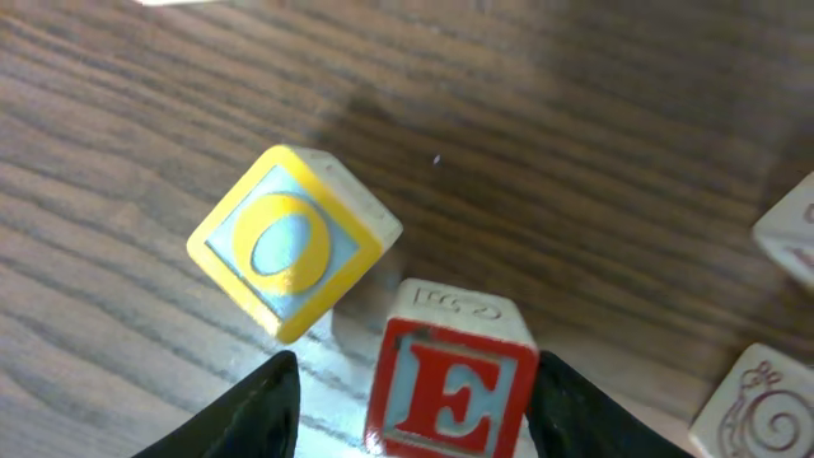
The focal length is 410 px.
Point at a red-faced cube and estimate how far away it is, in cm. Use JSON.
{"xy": [455, 368], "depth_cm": 7.8}
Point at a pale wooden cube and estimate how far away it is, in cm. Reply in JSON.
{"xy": [784, 228], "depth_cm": 9.1}
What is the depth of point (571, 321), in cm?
10.6
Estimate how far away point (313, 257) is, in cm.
7.9
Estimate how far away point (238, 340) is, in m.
0.116
